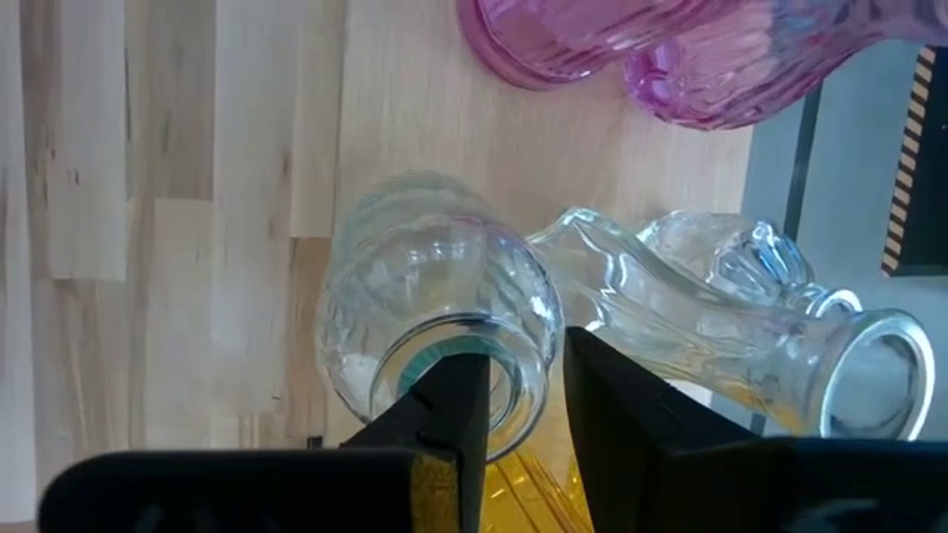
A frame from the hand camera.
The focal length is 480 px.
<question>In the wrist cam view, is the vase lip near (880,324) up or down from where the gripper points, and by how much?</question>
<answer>That's 1.2 cm up, gripper frame.</answer>
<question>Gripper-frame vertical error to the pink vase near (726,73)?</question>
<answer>That's 6.0 cm up, gripper frame.</answer>
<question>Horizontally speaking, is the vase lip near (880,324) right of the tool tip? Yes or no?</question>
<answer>Yes.</answer>
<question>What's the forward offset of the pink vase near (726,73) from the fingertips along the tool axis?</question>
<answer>I'd say 7.8 cm.</answer>
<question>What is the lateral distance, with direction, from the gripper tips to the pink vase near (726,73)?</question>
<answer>About 7.1 cm right.</answer>
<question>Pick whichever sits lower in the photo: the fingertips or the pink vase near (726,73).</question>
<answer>The fingertips are lower in the photo.</answer>
